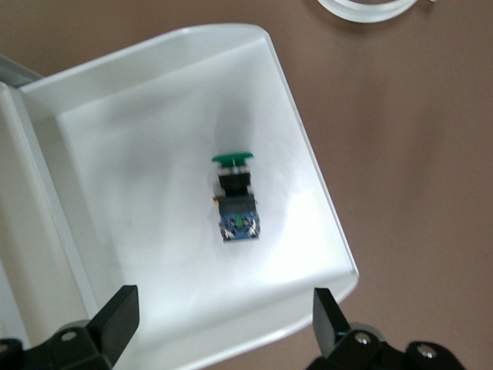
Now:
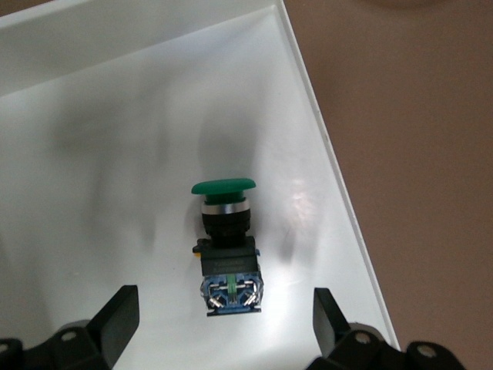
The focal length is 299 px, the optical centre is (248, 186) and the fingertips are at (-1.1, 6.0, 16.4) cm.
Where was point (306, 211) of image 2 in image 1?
[289, 174]
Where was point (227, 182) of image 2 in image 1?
[235, 154]
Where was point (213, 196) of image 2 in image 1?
[226, 163]
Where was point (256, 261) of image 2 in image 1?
[254, 205]
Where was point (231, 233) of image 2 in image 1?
[238, 187]
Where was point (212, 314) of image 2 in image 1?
[227, 241]
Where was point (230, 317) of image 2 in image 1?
[239, 244]
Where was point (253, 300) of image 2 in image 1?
[253, 231]
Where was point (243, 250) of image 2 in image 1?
[246, 198]
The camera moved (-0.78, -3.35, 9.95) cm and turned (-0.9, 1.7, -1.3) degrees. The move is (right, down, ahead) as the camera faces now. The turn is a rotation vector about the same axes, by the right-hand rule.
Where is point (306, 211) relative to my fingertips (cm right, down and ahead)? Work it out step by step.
Same point in image 1: (289, 174)
Lens distortion: small
Without the rotation = (289, 174) rotated by (0.9, -1.7, 1.3) degrees = (280, 170)
Parallax in y = 170 - 211 = -41 px
Pixels from centre = 170 - 186 = -16 px
Depth = (focal length * move down - pixels from centre * move ahead) / parallax = (299 * (-3.35) - (-16) * 9.95) / (-41) = (-1001.65 - (-159.2)) / (-41) = -842.45 / (-41) = 20.5 cm
Right of the camera = (x - centre x) * depth / focal length = (306 - 248) * 20.5 / 299 = 4.0 cm
Down from the camera = (y - centre y) * depth / focal length = (211 - 186) * 20.5 / 299 = 1.7 cm
Offset = (right, down, depth) - fingertips = (4.0, 1.7, 20.5) - (-1.1, 6.0, 16.4) = (5.1, -4.3, 4.1) cm
Between the fingers? no
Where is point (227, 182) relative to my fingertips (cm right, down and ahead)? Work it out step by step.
Same point in image 1: (235, 154)
Lens distortion: small
Without the rotation = (235, 154) rotated by (0.9, -1.7, 1.3) degrees = (227, 149)
Parallax in y = 149 - 182 = -33 px
Pixels from centre = 149 - 186 = -37 px
Depth = (focal length * move down - pixels from centre * move ahead) / parallax = (299 * (-3.35) - (-37) * 9.95) / (-33) = (-1001.65 - (-368.15)) / (-33) = -633.5 / (-33) = 19.2 cm
Right of the camera = (x - centre x) * depth / focal length = (227 - 248) * 19.2 / 299 = -1.3 cm
Down from the camera = (y - centre y) * depth / focal length = (182 - 186) * 19.2 / 299 = -0.3 cm
Offset = (right, down, depth) - fingertips = (-1.3, -0.3, 19.2) - (-1.1, 6.0, 16.4) = (-0.2, -6.3, 2.8) cm
Between the fingers? no
